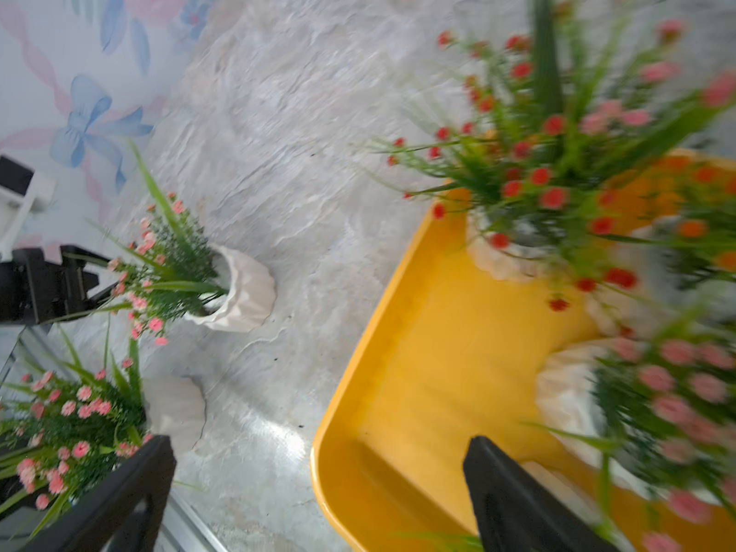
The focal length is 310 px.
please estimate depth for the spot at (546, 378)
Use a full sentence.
The camera sees the spot at (546, 378) at a depth of 11.3 inches.
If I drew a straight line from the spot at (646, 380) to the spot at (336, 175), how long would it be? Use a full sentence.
The real-world distance between the spot at (646, 380) and the spot at (336, 175) is approximately 13.4 inches.
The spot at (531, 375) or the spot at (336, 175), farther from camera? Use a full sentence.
Given the spot at (531, 375) and the spot at (336, 175), the farther one from the lens is the spot at (336, 175).
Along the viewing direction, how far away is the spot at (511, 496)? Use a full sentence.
The distance between the camera and the spot at (511, 496) comes out to 3.2 inches.
